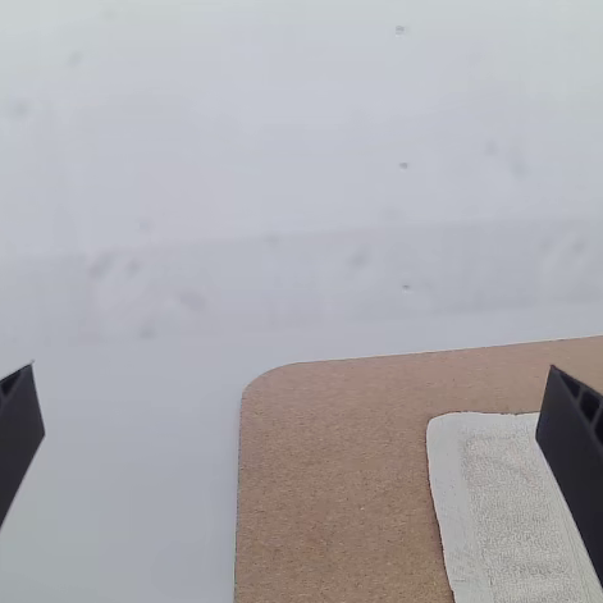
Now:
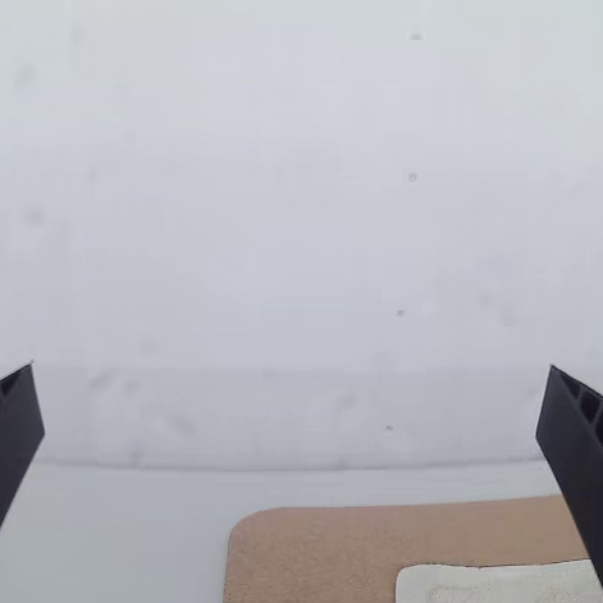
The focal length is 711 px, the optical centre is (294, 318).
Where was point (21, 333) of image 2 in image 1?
[15, 229]
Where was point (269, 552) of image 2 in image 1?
[285, 412]
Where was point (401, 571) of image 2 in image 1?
[430, 422]
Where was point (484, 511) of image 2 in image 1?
[513, 354]
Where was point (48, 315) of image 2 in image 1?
[41, 206]
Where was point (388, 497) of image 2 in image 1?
[409, 345]
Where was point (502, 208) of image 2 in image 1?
[500, 54]
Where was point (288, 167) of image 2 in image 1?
[275, 26]
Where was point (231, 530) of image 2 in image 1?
[242, 393]
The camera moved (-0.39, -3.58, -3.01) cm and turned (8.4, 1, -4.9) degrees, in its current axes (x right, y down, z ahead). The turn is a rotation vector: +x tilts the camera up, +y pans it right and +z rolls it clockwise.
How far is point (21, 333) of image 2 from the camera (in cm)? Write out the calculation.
Match in image 1: (15, 229)
Lens distortion: too large to triangulate
Depth ≈ 76.4 cm
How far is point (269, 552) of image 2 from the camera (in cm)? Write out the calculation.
Match in image 1: (285, 412)
Lens distortion: too large to triangulate
Depth ≈ 43.9 cm
